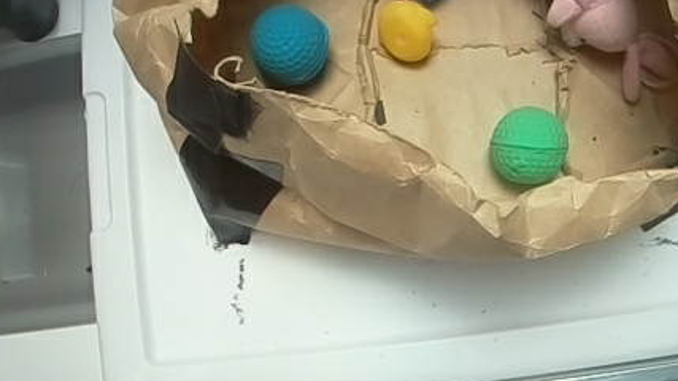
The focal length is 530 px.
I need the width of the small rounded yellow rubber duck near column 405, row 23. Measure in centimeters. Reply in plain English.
From the image, the width of the small rounded yellow rubber duck near column 405, row 23 is estimated at 2.9cm.
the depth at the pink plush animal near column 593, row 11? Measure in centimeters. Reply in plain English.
The pink plush animal near column 593, row 11 sits 26.6cm from the camera.
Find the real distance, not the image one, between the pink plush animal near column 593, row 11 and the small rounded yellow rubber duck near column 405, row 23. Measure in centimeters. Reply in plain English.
The 3D distance between the pink plush animal near column 593, row 11 and the small rounded yellow rubber duck near column 405, row 23 comes to 9.8cm.
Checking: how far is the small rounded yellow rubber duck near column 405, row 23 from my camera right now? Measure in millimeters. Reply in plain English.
From the viewpoint of this photo, the small rounded yellow rubber duck near column 405, row 23 is 278mm away.
